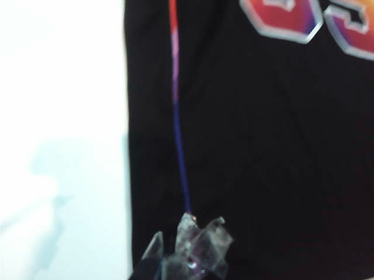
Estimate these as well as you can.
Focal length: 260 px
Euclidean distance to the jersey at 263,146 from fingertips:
14.8 centimetres
